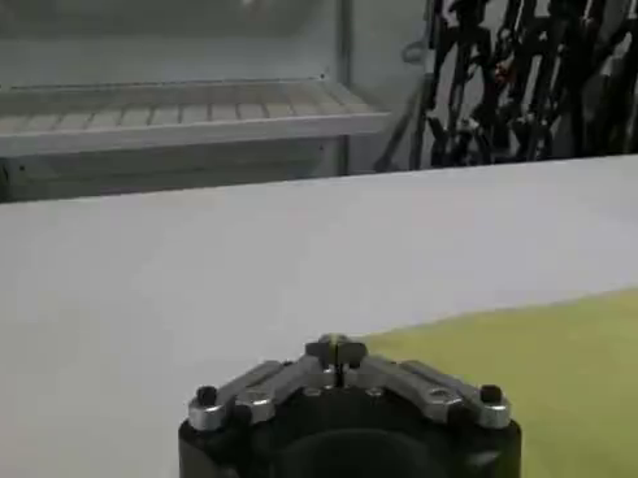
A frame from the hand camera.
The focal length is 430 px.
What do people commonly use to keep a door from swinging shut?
A doorstop
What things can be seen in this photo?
Gripper, table, yellowish material, slatted shelf, dark equipment
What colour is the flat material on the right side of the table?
Yellow-green
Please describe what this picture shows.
A robot gripper is held over a pale tabletop with a flat piece of coloured material on it, with a slatted shelf and a cluster of dark equipment in the background.
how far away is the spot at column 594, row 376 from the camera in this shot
That's 22 cm.
